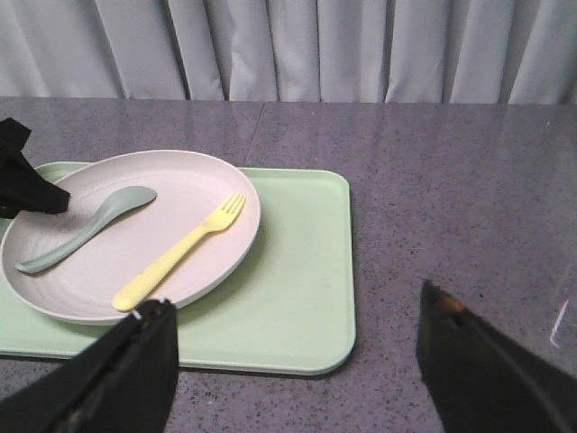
Could you work out how far sideways the hand needs to shift to line up with the tray at (279, 316)? (in mm) Tell me briefly.
Answer:
9 mm left, roughly.
Is the tool tip left of the plate at (191, 182)?
Answer:
no
In order to align with the pale-yellow plastic fork at (129, 297), should the arm translate left or right? Tell me briefly.
Answer:
Looks like left.
left or right to line up w/ the grey-green spoon at (129, 198)? Tell me briefly.
Answer:
Hmm, left.
